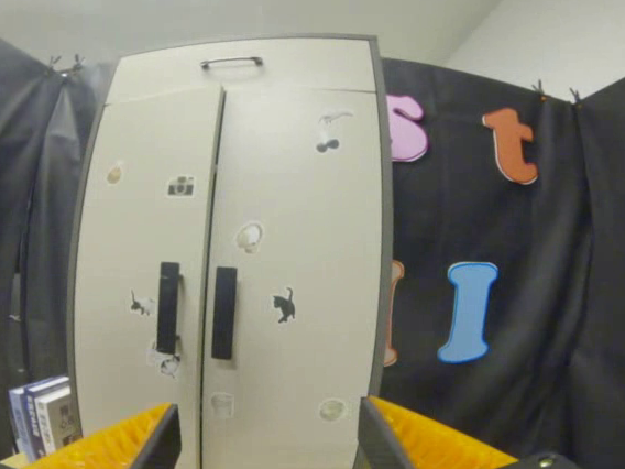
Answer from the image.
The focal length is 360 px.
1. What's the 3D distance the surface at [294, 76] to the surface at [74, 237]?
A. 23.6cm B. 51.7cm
B. 51.7cm
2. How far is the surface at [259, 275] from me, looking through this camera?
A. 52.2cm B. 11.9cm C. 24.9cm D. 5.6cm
A. 52.2cm
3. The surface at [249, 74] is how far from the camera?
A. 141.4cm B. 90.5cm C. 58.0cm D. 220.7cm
C. 58.0cm
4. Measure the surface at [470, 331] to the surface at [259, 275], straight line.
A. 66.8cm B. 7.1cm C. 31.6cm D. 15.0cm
A. 66.8cm
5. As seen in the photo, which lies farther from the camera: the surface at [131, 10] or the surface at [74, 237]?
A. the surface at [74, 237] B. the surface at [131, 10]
B. the surface at [131, 10]
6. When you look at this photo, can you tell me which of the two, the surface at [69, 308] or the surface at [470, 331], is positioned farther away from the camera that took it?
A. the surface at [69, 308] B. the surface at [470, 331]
B. the surface at [470, 331]
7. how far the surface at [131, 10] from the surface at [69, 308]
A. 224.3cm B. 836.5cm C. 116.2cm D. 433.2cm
A. 224.3cm
